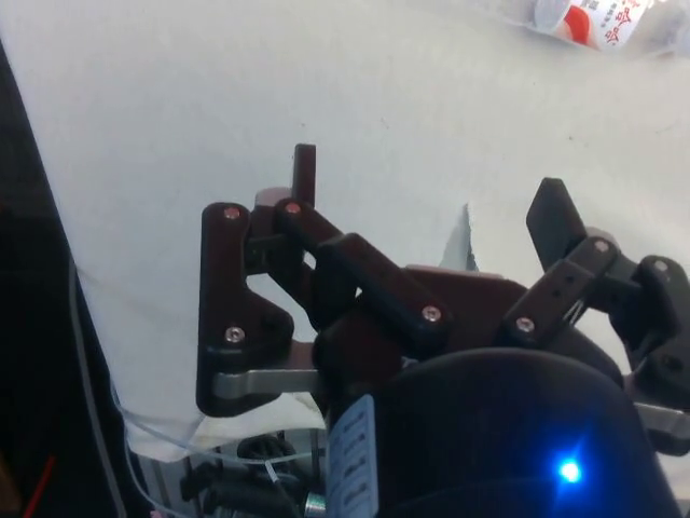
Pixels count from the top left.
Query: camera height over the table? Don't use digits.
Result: Fifty-one centimetres
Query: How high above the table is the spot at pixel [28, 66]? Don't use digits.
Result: Zero centimetres
